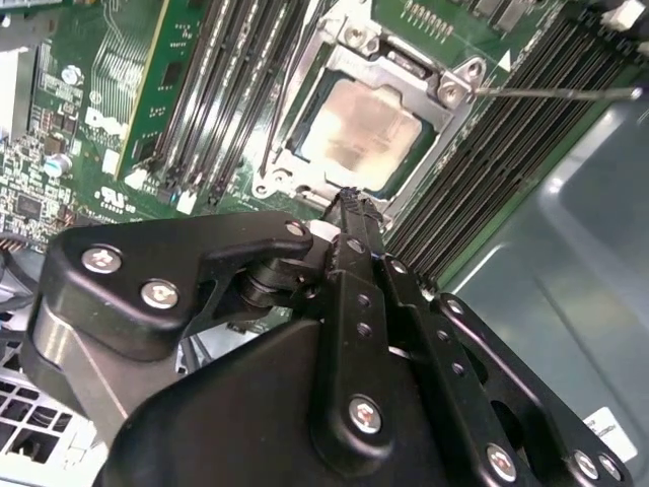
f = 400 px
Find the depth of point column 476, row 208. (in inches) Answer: Approx. 8.0in.
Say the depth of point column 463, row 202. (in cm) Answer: Approx. 20.1cm.
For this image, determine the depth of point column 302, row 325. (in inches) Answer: Approx. 3.4in.
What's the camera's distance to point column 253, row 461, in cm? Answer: Approx. 5.5cm.
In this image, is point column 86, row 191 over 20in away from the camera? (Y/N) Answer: N.
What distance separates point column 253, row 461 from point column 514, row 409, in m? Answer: Approx. 0.070m.
